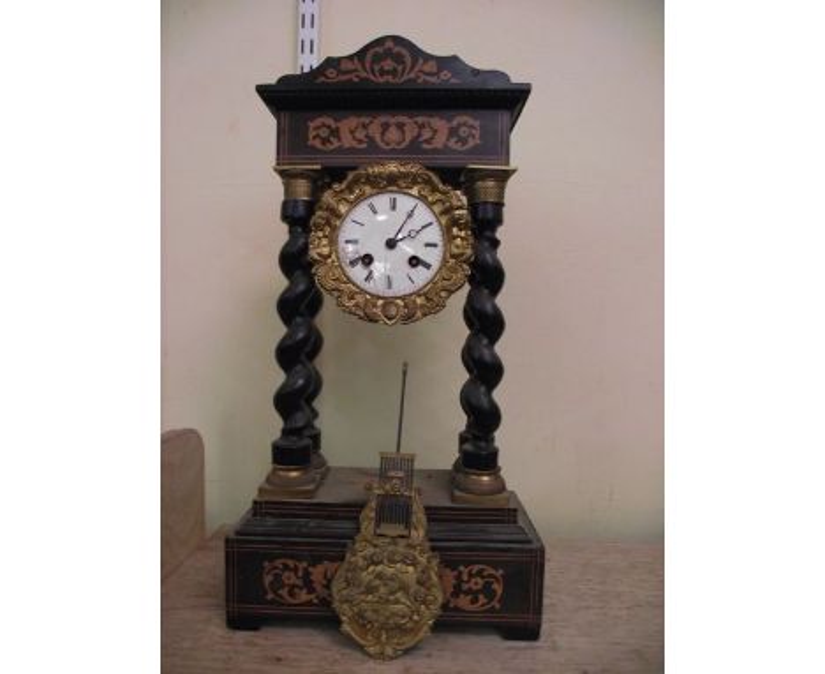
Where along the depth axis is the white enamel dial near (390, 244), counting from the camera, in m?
~0.523 m
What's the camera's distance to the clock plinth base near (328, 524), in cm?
~50.9 cm
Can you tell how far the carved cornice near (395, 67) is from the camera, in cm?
~51.4 cm
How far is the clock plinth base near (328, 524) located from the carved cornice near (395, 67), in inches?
~15.0 in
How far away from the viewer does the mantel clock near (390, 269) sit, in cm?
~52.5 cm
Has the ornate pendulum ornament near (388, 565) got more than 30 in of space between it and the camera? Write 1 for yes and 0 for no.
0
